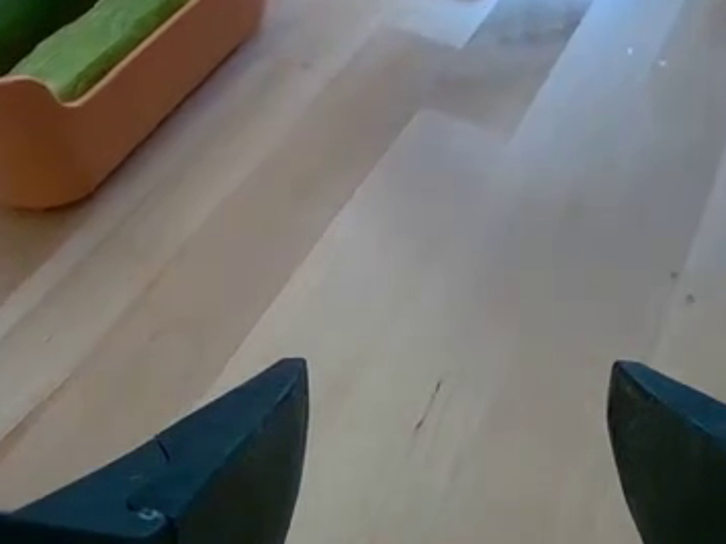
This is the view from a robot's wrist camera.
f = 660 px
### What's the spatial distance between the spot at pixel (426,534) and the spot at pixel (403,195) (centimeters)? Digits only.
14.5

### Would you say the spot at pixel (264,491) lies more than 14 centimeters from where the camera is?
no

### Say the depth of the spot at pixel (299,270). Use centimeters. Digits only.
27.1

### Which is more close to camera, the spot at pixel (428,293) or the spot at pixel (426,74)?
spot at pixel (428,293)

### Compute the depth of the spot at pixel (275,422) in camera coordinates. Use centimeters. Digits only.
8.9

### If you measured straight from the spot at pixel (428,293) to the spot at pixel (299,270) with a ruler, what would you get (centimeters)? Digits only.
5.3

